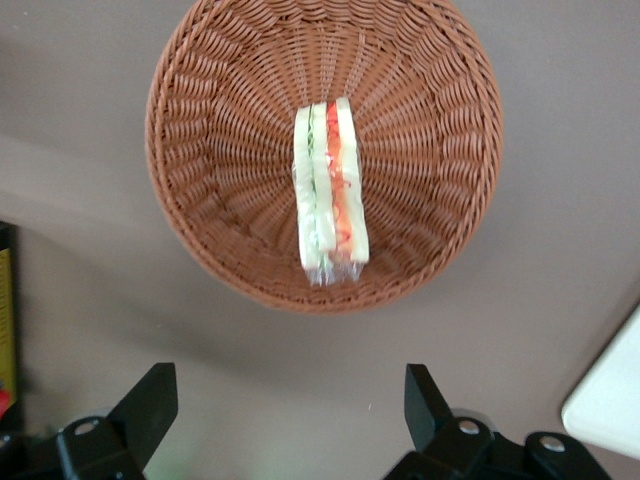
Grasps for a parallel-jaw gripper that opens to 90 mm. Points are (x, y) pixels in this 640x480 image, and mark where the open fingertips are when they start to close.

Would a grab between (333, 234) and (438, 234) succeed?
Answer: No

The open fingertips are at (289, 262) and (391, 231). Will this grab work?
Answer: Yes

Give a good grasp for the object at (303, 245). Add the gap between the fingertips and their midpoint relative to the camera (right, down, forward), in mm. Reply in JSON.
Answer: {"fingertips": [[288, 226], [380, 229]], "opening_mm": 69, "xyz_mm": [8, -13, 292]}

